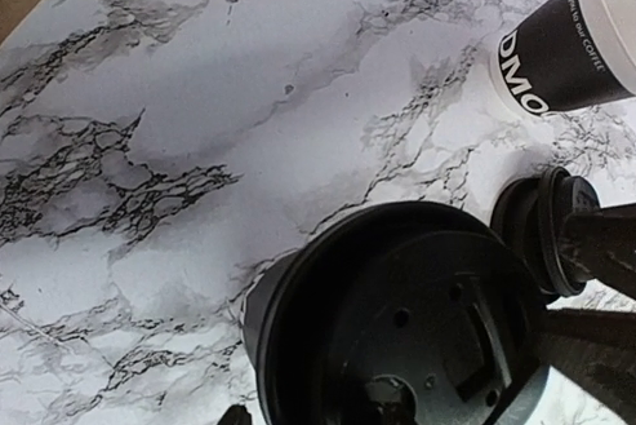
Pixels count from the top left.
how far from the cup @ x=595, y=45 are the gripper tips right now About 22.5 centimeters.
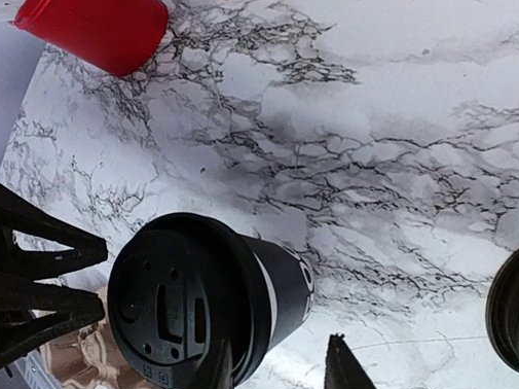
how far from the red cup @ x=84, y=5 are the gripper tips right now About 32.3 centimeters.
